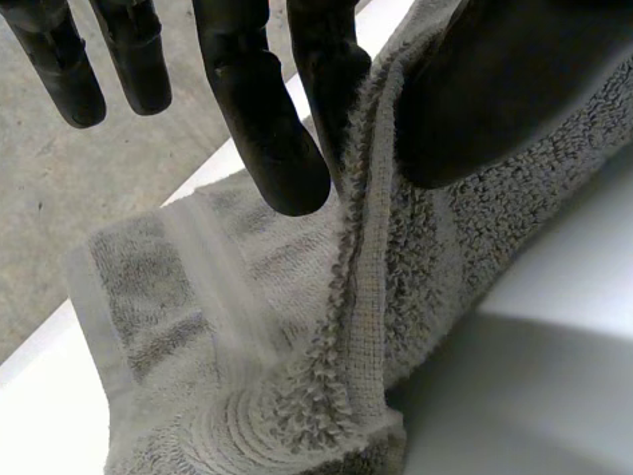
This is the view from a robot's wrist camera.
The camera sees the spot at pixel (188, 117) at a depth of 69.7 cm.
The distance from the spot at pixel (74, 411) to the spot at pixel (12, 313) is 28.5 cm.
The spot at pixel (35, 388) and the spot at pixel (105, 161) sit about 29.9 cm from each other.
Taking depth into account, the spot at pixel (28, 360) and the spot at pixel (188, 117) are 35.7 cm apart.
